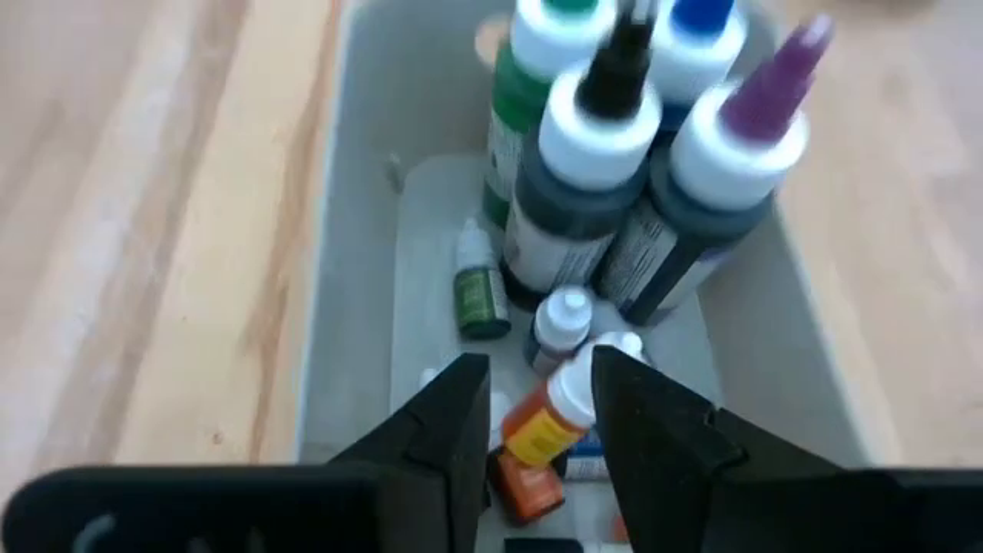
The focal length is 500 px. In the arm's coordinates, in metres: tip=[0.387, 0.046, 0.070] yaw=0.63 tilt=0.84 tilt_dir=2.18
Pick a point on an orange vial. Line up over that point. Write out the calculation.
Orange vial: pixel (550, 420)
Going straight down, the gripper lands at: (529, 400)
Offset right in the image ≈ 0.005 m
Offset up in the image ≈ -0.006 m
Image right, in the arm's axes = (cos(yaw), sin(yaw)) = (cos(0.63), sin(0.63)) = (0.808, 0.589)
Image up, in the arm's axes = (-sin(yaw), cos(yaw)) = (-0.589, 0.808)
Move = offset right × image right + offset up × image up = 0.005 × (0.808, 0.589) + (-0.006) × (-0.589, 0.808) = (0.008, -0.002) m
Target = tip + move = (0.387, 0.046) + (0.008, -0.002) = (0.395, 0.044) m
Length of the move = √(0.008² + (-0.002)²) = 0.008 m
Lined up already (within 0.02 m)? 0.008 < 0.02, so yes
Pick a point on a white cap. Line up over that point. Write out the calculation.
White cap: pixel (561, 324)
Going straight down, the gripper lands at: (529, 400)
Offset right in the image ≈ 0.011 m
Offset up in the image ≈ 0.023 m
Image right, in the arm's axes = (cos(yaw), sin(yaw)) = (cos(0.63), sin(0.63)) = (0.808, 0.589)
Image up, in the arm's axes = (-sin(yaw), cos(yaw)) = (-0.589, 0.808)
Move = offset right × image right + offset up × image up = 0.011 × (0.808, 0.589) + 0.023 × (-0.589, 0.808) = (-0.005, 0.025) m
Target = tip + move = (0.387, 0.046) + (-0.005, 0.025) = (0.382, 0.071) m
Length of the move = √((-0.005)² + 0.025²) = 0.025 m
Lined up already (within 0.02 m)? 0.025 ≥ 0.02, so no
